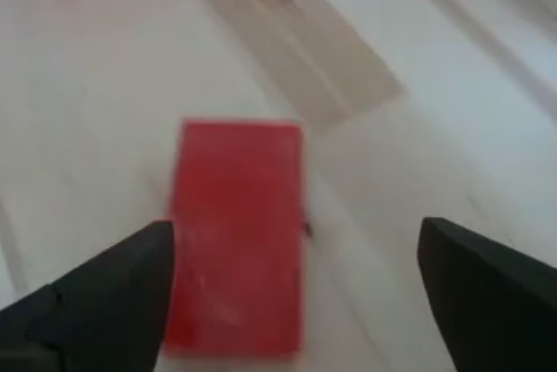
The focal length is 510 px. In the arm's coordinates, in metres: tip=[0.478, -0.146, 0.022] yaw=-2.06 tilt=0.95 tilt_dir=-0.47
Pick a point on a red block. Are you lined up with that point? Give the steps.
Red block: at (234, 239)
Going straight down, the gripper lands at: (302, 270)
Error right in the image ~ -0.015 m
Error up in the image ~ 0.008 m
Image right, in the arm's axes = (cos(yaw), sin(yaw)) = (cos(-2.06), sin(-2.06)) = (-0.470, -0.883)
Image up, in the arm's axes = (-sin(yaw), cos(yaw)) = (0.883, -0.470)
Move = error right * image right + error up * image up = -0.015 * (-0.470, -0.883) + 0.008 * (0.883, -0.470) = (0.014, 0.009) m
Goal = tip + move = (0.478, -0.146) + (0.014, 0.009) = (0.492, -0.137) m
Length of the move = sqrt(0.014**2 + 0.009**2) = 0.017 m
Lined up (within 0.02 m)? 0.017 < 0.02, so yes
